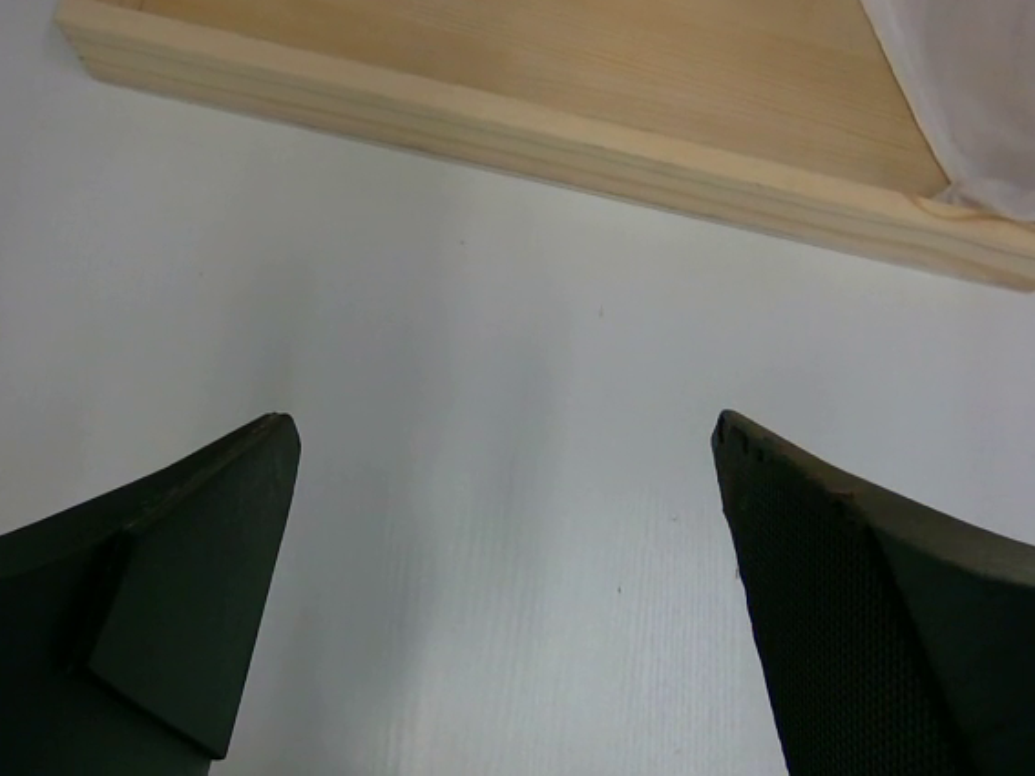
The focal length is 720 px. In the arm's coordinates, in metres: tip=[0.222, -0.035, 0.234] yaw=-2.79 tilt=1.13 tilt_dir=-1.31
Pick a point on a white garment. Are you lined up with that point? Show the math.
White garment: pixel (977, 28)
Where the gripper would land if it went straight down: (427, 486)
Gap right in the image ≈ 0.312 m
Gap up in the image ≈ 0.261 m
Image right, in the arm's axes = (cos(yaw), sin(yaw)) = (cos(-2.79), sin(-2.79)) = (-0.939, -0.344)
Image up, in the arm's axes = (-sin(yaw), cos(yaw)) = (0.344, -0.939)
Move = gap right · image right + gap up · image up = 0.312 · (-0.939, -0.344) + 0.261 · (0.344, -0.939) = (-0.203, -0.352) m
Goal = tip + move = (0.222, -0.035) + (-0.203, -0.352) = (0.019, -0.387) m
Distance to move = √((-0.203)² + (-0.352)²) = 0.406 m
Lined up (within 0.02 m)? 0.406 ≥ 0.02, so no
